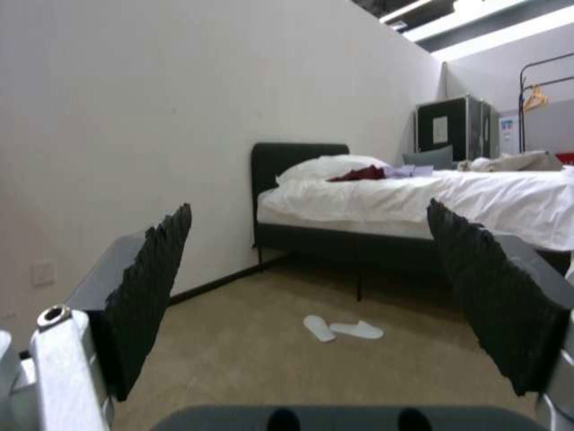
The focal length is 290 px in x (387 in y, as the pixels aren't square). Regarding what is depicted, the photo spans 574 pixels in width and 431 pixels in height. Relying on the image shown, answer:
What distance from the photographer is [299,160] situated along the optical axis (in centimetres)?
266.0

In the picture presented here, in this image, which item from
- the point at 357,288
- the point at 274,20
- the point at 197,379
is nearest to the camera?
the point at 197,379

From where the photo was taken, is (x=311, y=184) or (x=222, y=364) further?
(x=311, y=184)

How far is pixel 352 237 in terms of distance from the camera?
1755 millimetres

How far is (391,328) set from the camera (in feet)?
4.72

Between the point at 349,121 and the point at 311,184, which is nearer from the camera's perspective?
the point at 311,184

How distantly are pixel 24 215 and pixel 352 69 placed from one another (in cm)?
303.8

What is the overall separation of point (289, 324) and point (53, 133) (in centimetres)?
142.8

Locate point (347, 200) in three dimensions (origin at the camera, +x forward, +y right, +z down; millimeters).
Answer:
(1748, 358, -69)

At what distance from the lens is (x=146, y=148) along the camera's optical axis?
1807 mm

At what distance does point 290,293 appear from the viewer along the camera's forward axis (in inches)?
77.39

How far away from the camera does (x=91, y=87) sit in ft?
5.25

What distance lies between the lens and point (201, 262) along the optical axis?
2083mm

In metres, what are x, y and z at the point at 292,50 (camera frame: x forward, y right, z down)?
(2.656, 0.040, -1.124)

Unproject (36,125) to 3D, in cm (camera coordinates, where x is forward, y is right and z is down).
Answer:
(144.5, -124.6, -33.5)

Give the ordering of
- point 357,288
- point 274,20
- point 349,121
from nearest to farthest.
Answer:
point 357,288 < point 274,20 < point 349,121

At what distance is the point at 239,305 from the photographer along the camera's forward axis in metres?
1.85

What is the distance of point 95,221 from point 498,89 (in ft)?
19.00

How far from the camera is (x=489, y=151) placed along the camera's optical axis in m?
4.90

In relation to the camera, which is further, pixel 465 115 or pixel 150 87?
pixel 465 115

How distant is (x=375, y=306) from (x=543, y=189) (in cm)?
87.4

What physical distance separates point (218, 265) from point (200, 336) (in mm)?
676

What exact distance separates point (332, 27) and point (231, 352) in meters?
2.70
